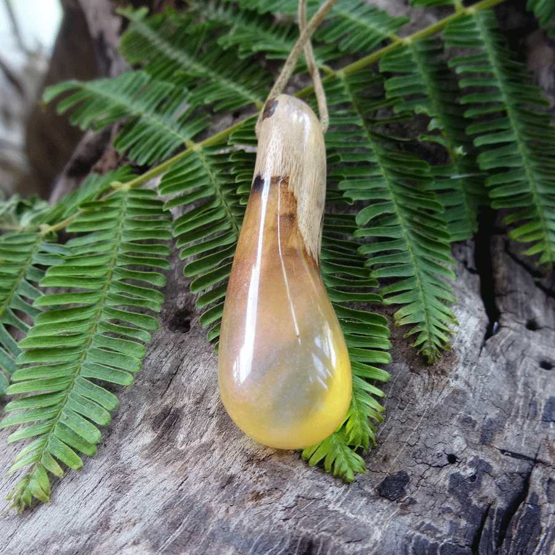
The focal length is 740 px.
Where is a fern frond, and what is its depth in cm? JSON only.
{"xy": [395, 217], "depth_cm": 12.5}
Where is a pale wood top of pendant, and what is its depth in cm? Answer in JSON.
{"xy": [296, 161], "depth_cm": 11.5}
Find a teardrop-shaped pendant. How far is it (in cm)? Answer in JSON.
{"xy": [284, 295], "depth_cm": 10.5}
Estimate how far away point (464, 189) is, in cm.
13.4
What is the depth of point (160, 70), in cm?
15.7
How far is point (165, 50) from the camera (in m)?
0.16
